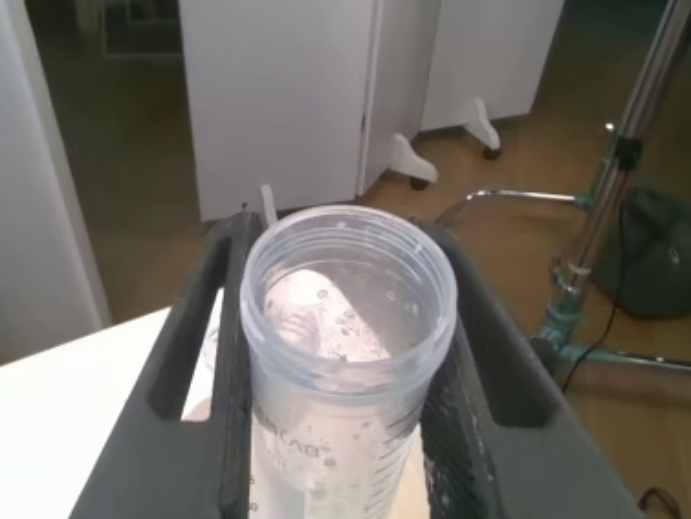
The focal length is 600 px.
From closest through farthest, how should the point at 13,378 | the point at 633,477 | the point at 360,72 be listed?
1. the point at 13,378
2. the point at 633,477
3. the point at 360,72

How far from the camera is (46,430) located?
0.797 feet

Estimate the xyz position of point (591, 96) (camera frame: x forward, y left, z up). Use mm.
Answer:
(2119, -825, 554)

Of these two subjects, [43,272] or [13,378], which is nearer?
[13,378]

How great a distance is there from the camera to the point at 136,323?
0.963 ft

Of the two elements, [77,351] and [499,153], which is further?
[499,153]

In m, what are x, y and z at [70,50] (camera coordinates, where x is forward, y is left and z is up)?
(2.227, 1.079, 0.821)

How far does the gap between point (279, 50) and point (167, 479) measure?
1.234 m

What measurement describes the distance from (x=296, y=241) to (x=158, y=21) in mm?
2514

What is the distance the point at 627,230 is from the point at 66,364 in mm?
1242

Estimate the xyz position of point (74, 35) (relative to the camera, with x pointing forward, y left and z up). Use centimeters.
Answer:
(231.7, 110.7, 91.4)

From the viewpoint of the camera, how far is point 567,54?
2359 millimetres

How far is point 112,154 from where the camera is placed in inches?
67.58

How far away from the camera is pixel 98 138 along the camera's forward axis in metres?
1.782

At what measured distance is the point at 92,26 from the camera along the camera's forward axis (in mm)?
2151

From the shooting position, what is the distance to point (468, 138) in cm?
183.0

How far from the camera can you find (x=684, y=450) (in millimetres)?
1066

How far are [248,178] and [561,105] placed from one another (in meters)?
1.186

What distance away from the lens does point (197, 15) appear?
1101 millimetres

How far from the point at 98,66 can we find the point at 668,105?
198.4 cm

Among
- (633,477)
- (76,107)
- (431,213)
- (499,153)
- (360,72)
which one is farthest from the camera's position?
(76,107)

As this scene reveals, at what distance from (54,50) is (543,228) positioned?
1921 mm
